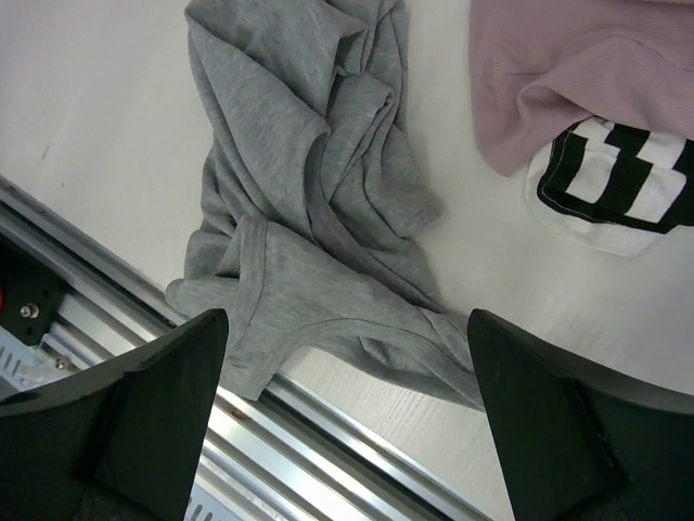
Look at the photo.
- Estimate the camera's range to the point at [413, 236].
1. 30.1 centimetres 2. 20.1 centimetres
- 1
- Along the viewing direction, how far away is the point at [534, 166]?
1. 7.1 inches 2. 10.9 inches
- 2
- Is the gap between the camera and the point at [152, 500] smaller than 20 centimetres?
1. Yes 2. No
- 1
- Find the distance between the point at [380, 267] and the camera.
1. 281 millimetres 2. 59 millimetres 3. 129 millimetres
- 1
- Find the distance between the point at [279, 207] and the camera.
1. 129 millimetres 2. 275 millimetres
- 2
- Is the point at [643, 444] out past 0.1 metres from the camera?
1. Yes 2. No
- 2
